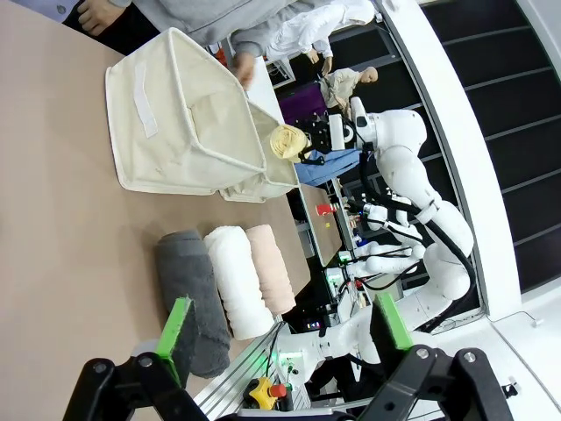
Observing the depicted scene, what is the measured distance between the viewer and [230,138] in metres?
0.660

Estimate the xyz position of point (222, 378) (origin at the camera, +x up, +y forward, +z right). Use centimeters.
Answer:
(-40.9, 71.9, -14.6)

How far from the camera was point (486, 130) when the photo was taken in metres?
3.705

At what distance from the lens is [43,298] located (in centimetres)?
24.8

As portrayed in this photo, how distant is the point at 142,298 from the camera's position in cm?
38.7

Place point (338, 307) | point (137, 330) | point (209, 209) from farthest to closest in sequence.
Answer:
point (338, 307) → point (209, 209) → point (137, 330)

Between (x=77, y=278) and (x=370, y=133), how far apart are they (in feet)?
2.116

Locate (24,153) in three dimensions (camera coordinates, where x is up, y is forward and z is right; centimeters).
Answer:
(6.8, 26.5, -28.1)

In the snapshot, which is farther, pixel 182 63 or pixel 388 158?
pixel 388 158

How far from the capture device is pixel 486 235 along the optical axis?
12.338 ft

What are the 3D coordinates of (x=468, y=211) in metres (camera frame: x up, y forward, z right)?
(0.051, 3.846, 2.588)

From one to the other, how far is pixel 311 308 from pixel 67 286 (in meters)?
1.972

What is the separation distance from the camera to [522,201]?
3577mm

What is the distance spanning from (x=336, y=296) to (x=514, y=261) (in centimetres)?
330.3

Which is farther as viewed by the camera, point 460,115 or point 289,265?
point 460,115

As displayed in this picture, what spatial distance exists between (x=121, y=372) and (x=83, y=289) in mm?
259

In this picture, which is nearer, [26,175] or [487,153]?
[26,175]

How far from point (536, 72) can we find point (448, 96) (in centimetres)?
165.7

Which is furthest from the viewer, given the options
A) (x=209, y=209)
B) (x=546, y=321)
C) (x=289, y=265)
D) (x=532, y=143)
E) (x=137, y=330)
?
(x=532, y=143)

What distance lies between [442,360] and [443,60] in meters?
4.957

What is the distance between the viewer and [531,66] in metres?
3.325

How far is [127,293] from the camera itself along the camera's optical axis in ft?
1.203

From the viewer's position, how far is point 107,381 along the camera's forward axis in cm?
9.0
